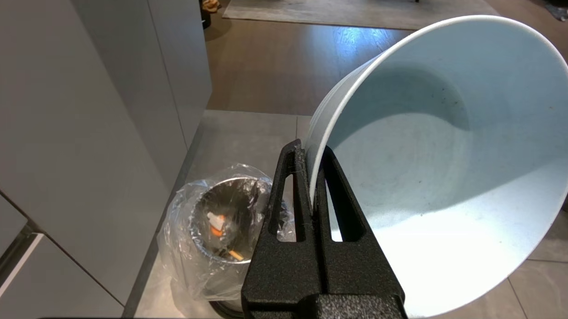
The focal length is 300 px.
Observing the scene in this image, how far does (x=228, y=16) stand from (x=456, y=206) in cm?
205.0

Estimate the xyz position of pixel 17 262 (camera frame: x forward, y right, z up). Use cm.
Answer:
(36.2, -33.4, -13.0)

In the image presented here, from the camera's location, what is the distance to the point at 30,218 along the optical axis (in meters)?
0.372

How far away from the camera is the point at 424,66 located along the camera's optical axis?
174mm

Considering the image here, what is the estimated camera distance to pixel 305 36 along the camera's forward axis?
5.929ft

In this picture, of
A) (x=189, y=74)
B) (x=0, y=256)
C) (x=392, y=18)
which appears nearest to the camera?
(x=0, y=256)

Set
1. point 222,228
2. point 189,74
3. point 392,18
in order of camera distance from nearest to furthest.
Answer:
point 222,228 → point 189,74 → point 392,18

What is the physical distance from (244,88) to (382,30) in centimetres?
109.1

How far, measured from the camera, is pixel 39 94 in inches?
14.86

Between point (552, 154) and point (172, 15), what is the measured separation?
2.707ft

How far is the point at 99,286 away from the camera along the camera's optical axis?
0.524 meters

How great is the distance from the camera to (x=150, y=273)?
78.2 cm

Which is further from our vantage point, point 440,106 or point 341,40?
point 341,40

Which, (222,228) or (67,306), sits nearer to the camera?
(67,306)

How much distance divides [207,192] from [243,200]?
0.077 metres

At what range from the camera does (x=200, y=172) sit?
1.020 meters

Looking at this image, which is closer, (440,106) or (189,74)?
(440,106)

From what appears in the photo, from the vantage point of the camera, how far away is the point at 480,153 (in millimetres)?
194

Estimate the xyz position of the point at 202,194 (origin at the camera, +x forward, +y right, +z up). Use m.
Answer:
(0.604, -0.167, -0.073)

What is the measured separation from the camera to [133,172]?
621mm

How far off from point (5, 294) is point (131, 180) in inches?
11.71

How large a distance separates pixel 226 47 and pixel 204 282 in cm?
141.2

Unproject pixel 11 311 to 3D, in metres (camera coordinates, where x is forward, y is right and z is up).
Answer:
(0.354, -0.333, -0.186)
